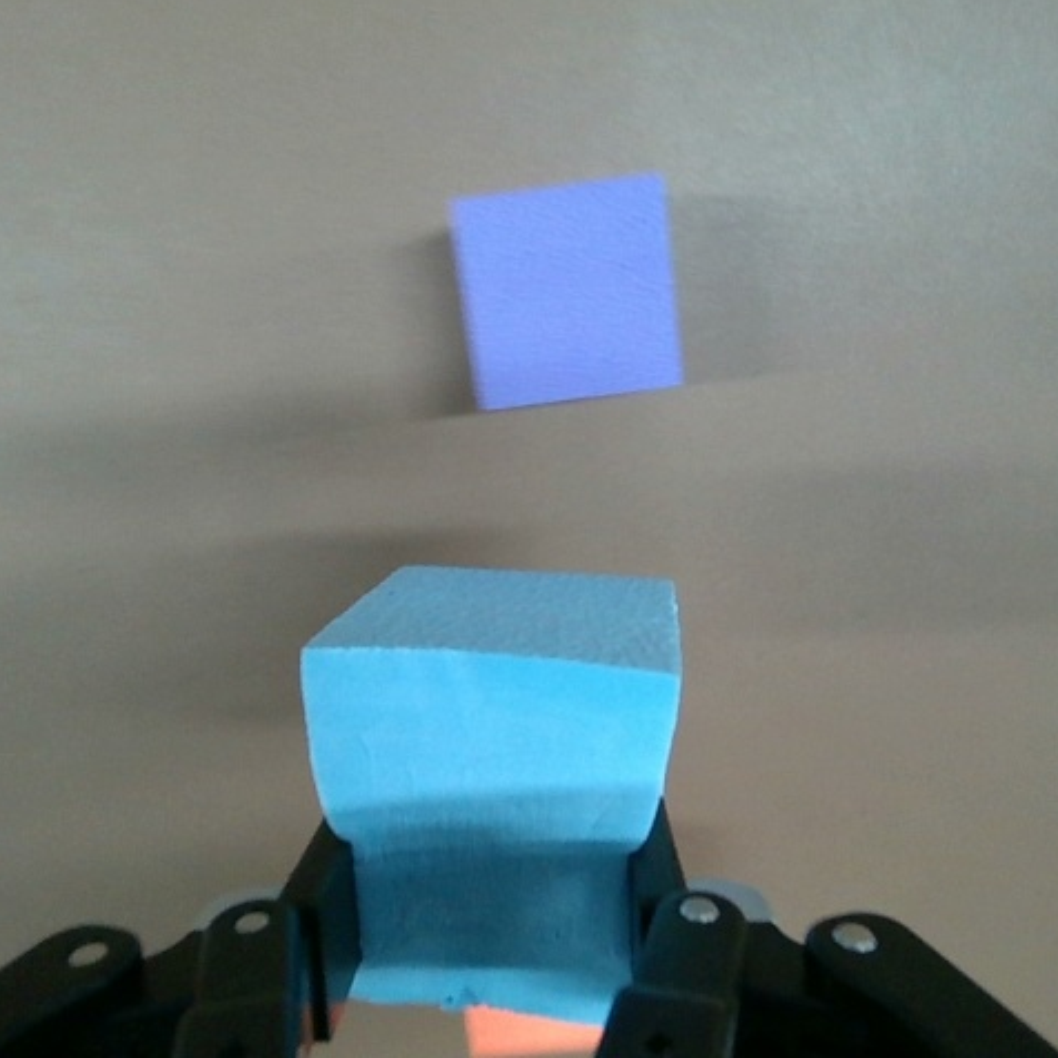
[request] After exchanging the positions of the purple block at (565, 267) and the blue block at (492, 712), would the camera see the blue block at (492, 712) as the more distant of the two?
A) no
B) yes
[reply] B)
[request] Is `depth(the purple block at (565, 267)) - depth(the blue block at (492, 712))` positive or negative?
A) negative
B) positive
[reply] B)
